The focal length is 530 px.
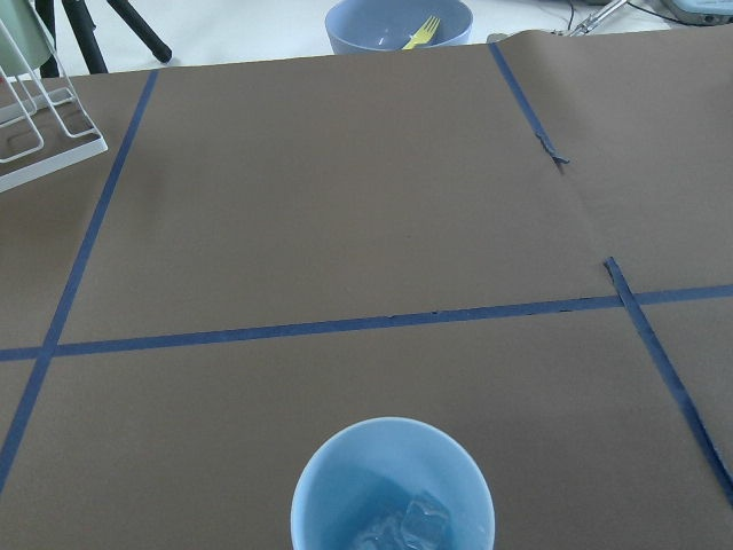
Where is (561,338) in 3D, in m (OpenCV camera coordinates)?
(0.129, 0.040, 0.354)

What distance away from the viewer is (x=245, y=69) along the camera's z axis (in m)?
0.616

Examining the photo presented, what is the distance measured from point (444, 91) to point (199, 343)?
1.229ft

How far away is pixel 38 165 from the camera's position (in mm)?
489

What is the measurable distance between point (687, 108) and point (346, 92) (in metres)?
0.346

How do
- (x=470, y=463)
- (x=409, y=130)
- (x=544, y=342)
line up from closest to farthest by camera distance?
(x=470, y=463) → (x=544, y=342) → (x=409, y=130)

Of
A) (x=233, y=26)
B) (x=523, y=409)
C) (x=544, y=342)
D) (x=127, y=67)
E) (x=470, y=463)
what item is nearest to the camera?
(x=470, y=463)

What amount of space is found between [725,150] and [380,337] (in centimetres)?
37.3

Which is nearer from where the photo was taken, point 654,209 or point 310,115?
point 654,209

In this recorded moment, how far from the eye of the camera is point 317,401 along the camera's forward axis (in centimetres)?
33.0

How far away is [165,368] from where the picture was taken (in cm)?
35.1

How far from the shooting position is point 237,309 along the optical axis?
14.99 inches

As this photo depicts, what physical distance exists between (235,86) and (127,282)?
28.9 cm

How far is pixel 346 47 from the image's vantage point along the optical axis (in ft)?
2.190

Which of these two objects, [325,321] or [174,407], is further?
[325,321]

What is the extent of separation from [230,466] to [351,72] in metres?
0.456

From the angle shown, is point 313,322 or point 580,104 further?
point 580,104

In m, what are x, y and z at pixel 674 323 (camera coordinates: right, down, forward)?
(0.207, 0.031, 0.358)

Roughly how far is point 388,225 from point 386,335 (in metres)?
0.109

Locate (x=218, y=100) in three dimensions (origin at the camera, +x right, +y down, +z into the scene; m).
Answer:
(-0.160, -0.192, 0.574)

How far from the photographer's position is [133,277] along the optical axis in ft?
1.332

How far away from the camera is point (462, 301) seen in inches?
14.86

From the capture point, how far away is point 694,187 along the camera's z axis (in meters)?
0.450
